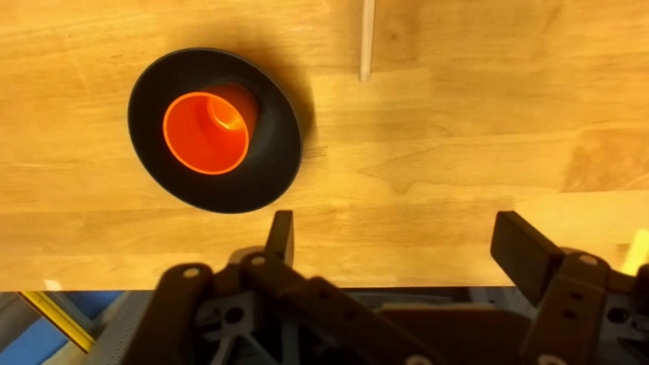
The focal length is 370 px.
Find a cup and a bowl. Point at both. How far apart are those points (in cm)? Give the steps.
Cup: at (205, 135), depth ≈ 39.6 cm
Bowl: at (271, 167), depth ≈ 42.1 cm
Gap across the image ≈ 7.4 cm
Depth gap = 42.1 − 39.6 = 2.5 cm
Distance = √(gap across the image² + depth gap²) = √(7.4² + 2.5²) = 7.8 cm
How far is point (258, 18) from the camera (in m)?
0.36
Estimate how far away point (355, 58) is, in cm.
37.3
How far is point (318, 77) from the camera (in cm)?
38.6
